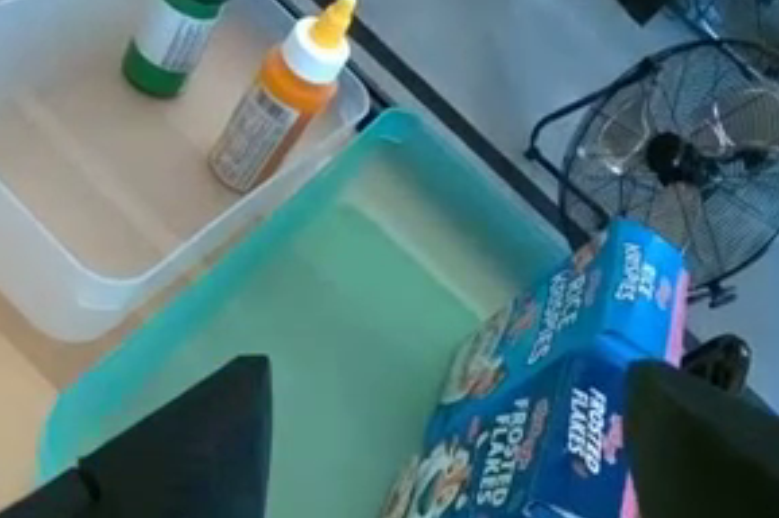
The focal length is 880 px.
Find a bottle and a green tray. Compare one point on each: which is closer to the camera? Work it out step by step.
Bottle: at (292, 87), depth ≈ 39.3 cm
Green tray: at (400, 249), depth ≈ 47.9 cm
Depths: 39.3 < 47.9
Answer: bottle
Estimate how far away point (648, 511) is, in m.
0.099
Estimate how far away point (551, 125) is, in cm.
206.9
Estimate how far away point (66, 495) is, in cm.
7.0
